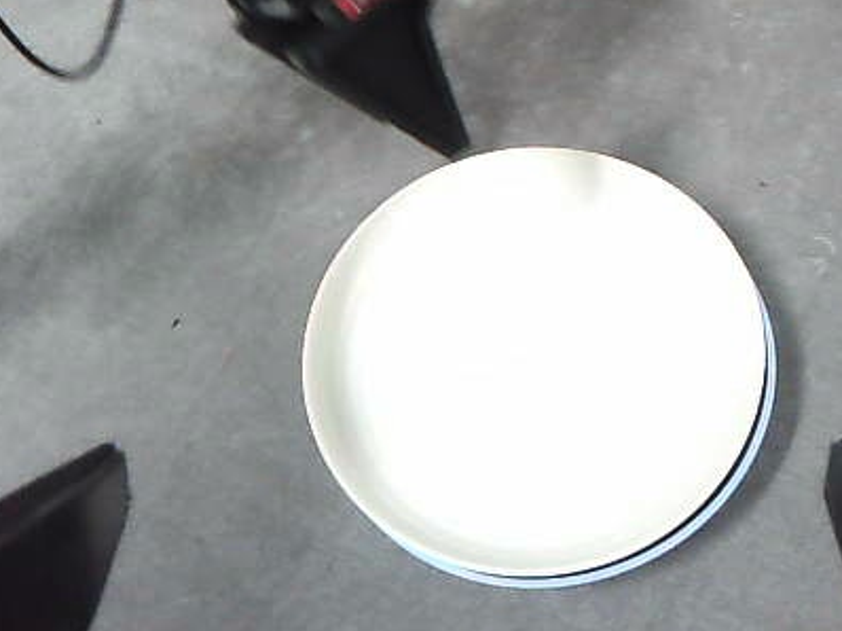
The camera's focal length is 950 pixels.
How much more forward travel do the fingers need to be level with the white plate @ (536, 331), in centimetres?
Estimated 30.1 centimetres.
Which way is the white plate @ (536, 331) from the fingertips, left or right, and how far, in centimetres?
2.8 centimetres right.
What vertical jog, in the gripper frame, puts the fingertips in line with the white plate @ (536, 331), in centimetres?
The gripper should go 13.1 centimetres down.
